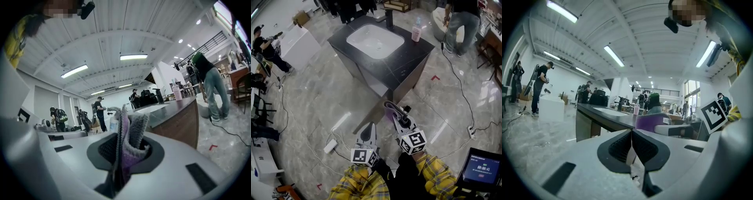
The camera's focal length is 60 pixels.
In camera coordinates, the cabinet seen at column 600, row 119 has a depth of 0.4 metres.
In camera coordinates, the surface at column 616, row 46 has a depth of 1.8 metres.
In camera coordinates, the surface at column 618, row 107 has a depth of 0.8 metres.
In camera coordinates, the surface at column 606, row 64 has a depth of 2.9 metres.
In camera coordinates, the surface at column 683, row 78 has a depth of 2.4 metres.
